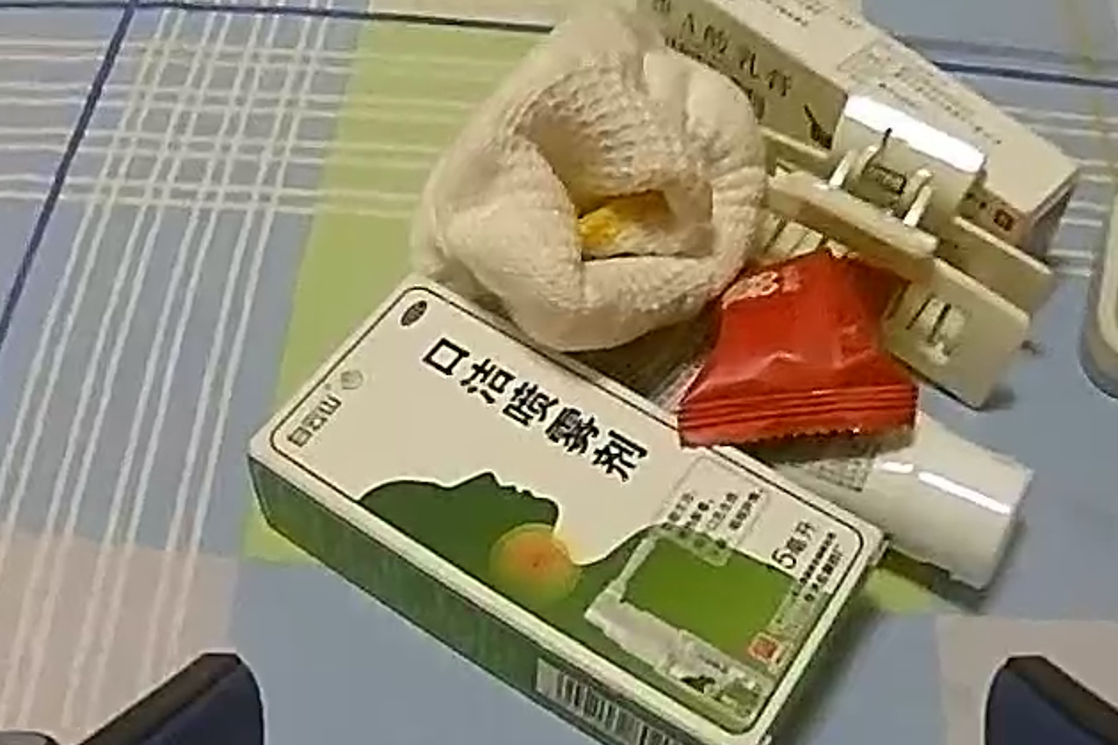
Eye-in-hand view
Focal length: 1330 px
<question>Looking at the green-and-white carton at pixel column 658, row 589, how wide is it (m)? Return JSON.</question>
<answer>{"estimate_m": 0.061}</answer>
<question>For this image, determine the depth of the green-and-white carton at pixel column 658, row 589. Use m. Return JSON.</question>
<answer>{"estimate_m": 0.242}</answer>
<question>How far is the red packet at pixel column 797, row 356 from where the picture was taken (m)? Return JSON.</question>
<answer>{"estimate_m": 0.263}</answer>
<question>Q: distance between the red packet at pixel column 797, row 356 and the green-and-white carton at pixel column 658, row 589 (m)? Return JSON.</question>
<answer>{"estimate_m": 0.056}</answer>
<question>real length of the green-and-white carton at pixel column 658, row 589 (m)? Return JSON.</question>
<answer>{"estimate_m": 0.113}</answer>
